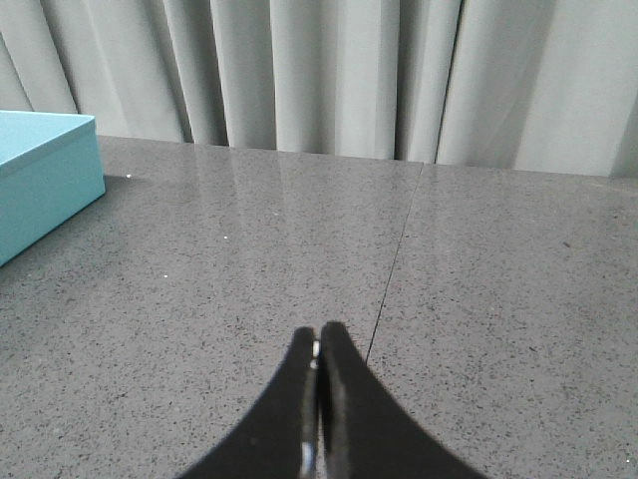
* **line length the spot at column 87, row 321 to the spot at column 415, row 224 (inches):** 14
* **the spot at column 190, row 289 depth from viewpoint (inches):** 18
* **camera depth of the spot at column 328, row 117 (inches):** 29
